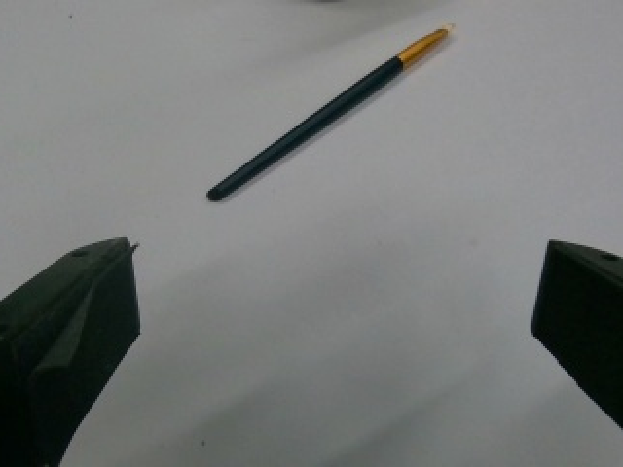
### Which has the larger depth value, the spot at pixel column 349, row 178 or the spot at pixel column 4, row 34?
1: the spot at pixel column 349, row 178
2: the spot at pixel column 4, row 34
2

### Which has the larger depth value, the spot at pixel column 437, row 115 or the spot at pixel column 135, row 378?
1: the spot at pixel column 437, row 115
2: the spot at pixel column 135, row 378
1

### Which has the larger depth value, the spot at pixel column 476, row 90 or the spot at pixel column 571, row 331?
1: the spot at pixel column 571, row 331
2: the spot at pixel column 476, row 90
2

### Can you measure the spot at pixel column 349, row 178 to the spot at pixel column 135, row 378?
1: 0.213m
2: 0.101m
3: 0.450m
2

### What's the z-distance of the spot at pixel column 213, row 74 from the camera?
1: 0.340m
2: 0.199m
3: 0.582m
4: 0.996m
2

### If you measured straight from the spot at pixel column 437, row 115 to the spot at pixel column 4, row 34 with a ruler, what would you get?
1: 0.473m
2: 0.227m
2

